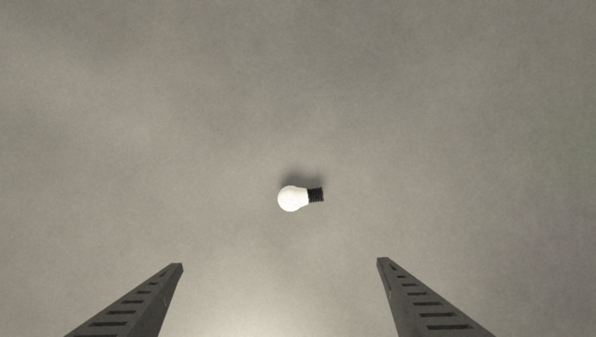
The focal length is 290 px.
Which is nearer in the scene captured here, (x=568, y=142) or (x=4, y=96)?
(x=4, y=96)

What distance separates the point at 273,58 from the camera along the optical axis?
0.278 metres

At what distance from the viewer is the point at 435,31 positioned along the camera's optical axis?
0.944 feet

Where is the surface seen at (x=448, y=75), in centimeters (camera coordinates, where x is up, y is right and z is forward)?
(9.1, 14.7, 28.6)

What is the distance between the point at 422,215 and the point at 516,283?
0.367 ft

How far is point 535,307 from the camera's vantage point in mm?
280

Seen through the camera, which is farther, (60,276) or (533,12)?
(533,12)

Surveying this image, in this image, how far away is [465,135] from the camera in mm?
284

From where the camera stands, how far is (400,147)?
0.280 m

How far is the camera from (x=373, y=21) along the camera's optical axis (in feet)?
0.934

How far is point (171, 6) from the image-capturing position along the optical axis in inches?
10.83

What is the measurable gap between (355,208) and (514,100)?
0.624ft

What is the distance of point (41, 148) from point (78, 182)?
0.045 meters

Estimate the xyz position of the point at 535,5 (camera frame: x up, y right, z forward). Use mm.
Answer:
(164, 238, 295)

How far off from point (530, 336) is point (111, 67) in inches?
18.29

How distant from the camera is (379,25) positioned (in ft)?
0.935
